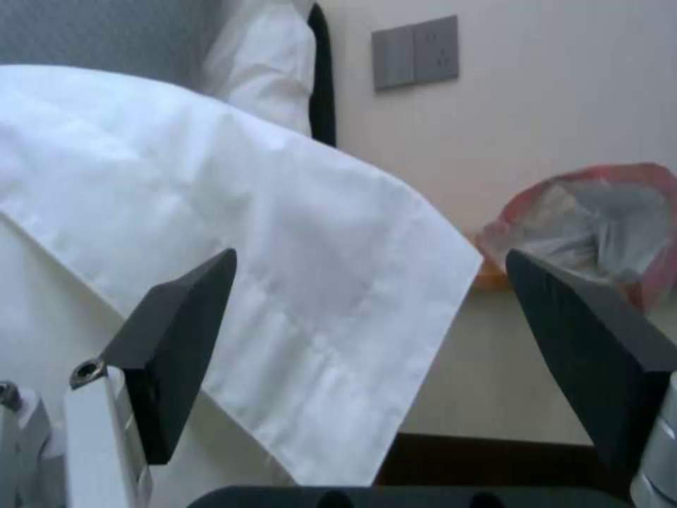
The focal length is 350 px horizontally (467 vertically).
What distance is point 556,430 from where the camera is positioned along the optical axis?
0.41 metres

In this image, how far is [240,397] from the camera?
0.16 m

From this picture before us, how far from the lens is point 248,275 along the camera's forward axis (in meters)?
0.17

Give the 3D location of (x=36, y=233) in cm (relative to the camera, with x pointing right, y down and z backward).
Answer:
(-11.4, -0.6, -12.9)

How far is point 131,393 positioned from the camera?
7.4 cm

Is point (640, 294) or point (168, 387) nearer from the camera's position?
point (168, 387)

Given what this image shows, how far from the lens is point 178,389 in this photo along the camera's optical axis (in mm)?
86

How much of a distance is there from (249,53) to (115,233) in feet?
1.61

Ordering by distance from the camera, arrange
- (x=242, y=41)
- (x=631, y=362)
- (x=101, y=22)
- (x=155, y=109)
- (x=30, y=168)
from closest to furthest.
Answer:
(x=631, y=362) → (x=30, y=168) → (x=155, y=109) → (x=101, y=22) → (x=242, y=41)

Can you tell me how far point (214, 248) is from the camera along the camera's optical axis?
16.0cm

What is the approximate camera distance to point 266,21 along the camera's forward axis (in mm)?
591

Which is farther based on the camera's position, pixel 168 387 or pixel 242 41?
pixel 242 41

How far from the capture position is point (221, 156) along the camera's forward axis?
16.6cm

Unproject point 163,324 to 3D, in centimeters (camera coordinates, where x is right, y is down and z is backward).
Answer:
(-4.2, 1.3, -8.2)

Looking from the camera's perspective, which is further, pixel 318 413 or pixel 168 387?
pixel 318 413

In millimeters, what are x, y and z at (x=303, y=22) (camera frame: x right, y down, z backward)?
(-68, -333, -659)

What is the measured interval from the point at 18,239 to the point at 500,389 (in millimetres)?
442

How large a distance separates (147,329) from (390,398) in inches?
4.60

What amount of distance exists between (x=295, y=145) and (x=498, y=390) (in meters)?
0.36

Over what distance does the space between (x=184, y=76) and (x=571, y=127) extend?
0.68 meters

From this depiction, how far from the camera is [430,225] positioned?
183 mm

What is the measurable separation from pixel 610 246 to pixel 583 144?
0.38 meters

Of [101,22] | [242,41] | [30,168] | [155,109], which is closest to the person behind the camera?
[30,168]
